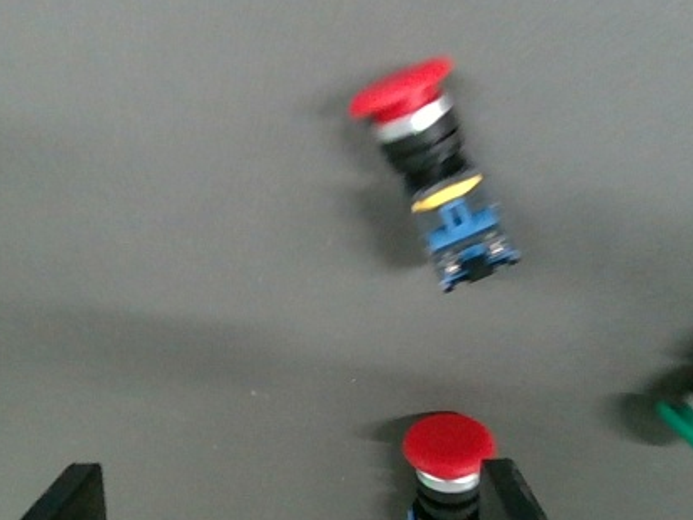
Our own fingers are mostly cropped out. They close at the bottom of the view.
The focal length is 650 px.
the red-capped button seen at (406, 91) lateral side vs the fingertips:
right
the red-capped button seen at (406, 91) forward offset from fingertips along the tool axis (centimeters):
6.1
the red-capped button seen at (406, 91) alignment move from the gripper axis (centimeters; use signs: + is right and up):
(3.4, 11.3)
